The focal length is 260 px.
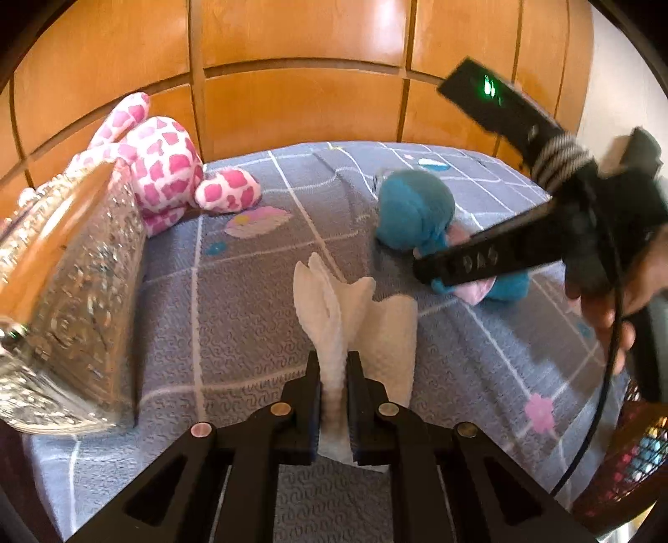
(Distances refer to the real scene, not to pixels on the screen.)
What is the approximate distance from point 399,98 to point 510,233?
1.614 ft

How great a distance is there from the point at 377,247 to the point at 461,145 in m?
0.557

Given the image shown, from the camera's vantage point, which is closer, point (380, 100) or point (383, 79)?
point (383, 79)

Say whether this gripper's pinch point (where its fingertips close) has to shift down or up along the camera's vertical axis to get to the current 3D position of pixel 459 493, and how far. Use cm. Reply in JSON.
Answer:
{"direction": "down", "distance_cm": 2.0}

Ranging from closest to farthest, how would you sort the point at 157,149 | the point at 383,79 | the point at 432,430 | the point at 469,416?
the point at 432,430
the point at 469,416
the point at 157,149
the point at 383,79

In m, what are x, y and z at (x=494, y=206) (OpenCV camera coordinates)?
(0.234, -0.121, 0.299)

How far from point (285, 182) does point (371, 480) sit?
303mm

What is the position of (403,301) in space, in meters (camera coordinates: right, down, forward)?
(0.042, 0.006, 0.145)

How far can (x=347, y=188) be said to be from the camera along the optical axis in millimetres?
285

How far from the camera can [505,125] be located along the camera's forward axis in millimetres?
76

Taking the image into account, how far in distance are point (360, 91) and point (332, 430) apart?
512 mm

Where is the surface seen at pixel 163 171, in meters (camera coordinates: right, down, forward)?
(-0.134, -0.095, 0.154)

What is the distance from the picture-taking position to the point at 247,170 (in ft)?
1.024

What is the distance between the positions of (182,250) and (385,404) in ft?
0.681

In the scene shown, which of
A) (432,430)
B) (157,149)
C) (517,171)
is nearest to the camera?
(432,430)

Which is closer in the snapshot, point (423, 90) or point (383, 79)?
point (383, 79)

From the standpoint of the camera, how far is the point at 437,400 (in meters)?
0.124

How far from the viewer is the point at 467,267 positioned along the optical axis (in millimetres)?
105

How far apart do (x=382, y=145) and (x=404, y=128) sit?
0.112m

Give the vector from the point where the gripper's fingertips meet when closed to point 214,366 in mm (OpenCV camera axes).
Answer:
(-67, 8, 1)

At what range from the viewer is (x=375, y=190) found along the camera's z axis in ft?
0.937

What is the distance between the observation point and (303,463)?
0.062 m

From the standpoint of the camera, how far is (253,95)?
317 mm

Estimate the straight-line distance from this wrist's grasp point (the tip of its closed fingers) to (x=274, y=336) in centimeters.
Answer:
4.0

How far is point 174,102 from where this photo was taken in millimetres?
265

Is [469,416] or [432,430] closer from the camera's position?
[432,430]

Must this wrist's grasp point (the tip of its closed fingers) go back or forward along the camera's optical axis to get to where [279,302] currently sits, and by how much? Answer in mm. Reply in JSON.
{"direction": "forward", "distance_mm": 37}
